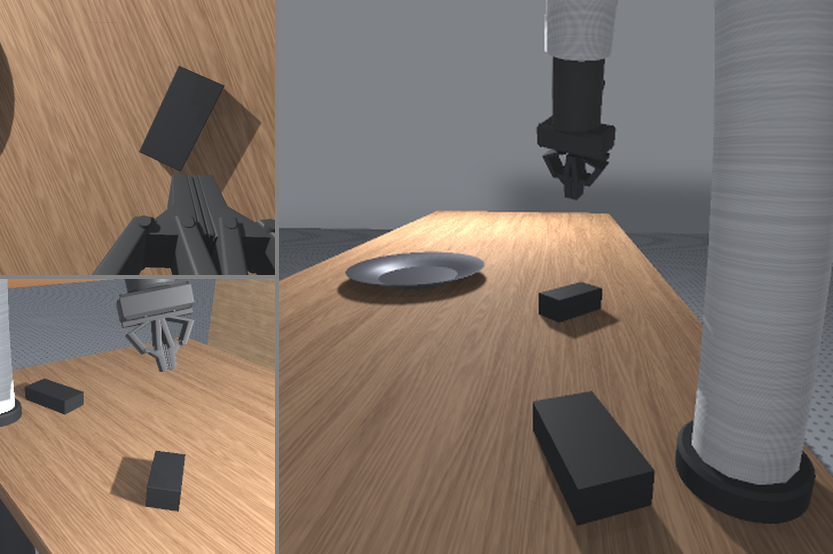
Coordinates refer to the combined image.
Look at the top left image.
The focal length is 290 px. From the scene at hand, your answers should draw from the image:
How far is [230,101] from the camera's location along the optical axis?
0.286 m

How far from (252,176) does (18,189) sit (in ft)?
0.856

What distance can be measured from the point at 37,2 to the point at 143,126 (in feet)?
0.552

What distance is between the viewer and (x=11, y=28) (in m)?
0.305

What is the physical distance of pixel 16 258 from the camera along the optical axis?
36.0 centimetres

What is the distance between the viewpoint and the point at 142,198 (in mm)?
319

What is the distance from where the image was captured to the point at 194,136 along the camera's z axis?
0.264m

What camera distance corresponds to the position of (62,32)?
297 millimetres

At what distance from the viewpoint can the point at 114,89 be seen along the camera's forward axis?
0.300 metres

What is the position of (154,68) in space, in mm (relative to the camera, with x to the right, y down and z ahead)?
(16, -68, 290)

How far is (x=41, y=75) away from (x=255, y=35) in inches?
8.52

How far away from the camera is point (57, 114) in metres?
0.315

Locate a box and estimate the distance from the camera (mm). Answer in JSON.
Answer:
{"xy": [181, 118], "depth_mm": 263}

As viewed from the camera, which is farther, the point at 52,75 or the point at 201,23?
the point at 52,75

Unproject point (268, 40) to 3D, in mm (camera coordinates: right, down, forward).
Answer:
(119, -89, 270)

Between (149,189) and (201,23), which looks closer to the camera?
(201,23)

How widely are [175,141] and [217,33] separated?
0.360 feet
